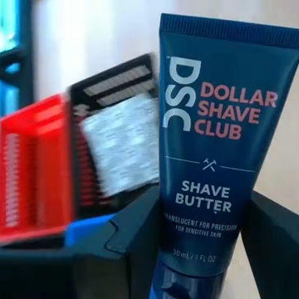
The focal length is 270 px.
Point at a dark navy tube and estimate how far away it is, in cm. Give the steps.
Pixel: (217, 142)
Endpoints: (231, 257), (234, 21)
Size in pixels = sqrt((234 - 231)**2 + (257 - 21)**2) = 236 px
Physical size ~ 7.7 cm
Distance = focal length * physical size / size in pixels = 270 * 7.7 / 236 = 8.8 cm
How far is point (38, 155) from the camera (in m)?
0.37
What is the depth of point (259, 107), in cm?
7.8
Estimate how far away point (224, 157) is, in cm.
8.3
